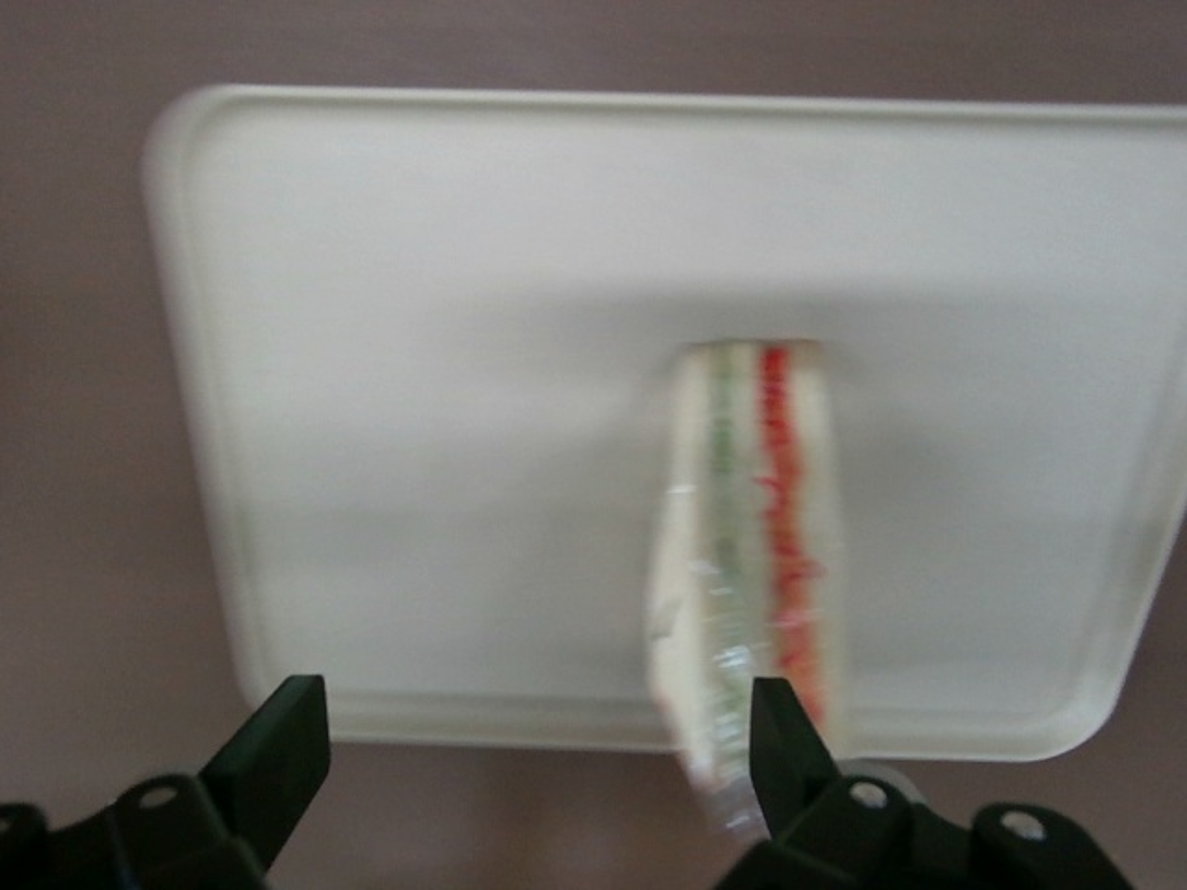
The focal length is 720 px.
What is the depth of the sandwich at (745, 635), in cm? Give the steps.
True size ≈ 16.3 cm
Edges: (740, 341), (749, 818)
Size in the image = √((749 − 740)² + (818 − 341)²) = 477 px
Depth = focal length × true size ÷ size in the image = 720 × 16.3 ÷ 477 = 24.6 cm
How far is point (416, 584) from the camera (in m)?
0.308
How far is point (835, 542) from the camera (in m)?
0.294
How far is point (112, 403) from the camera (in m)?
0.285
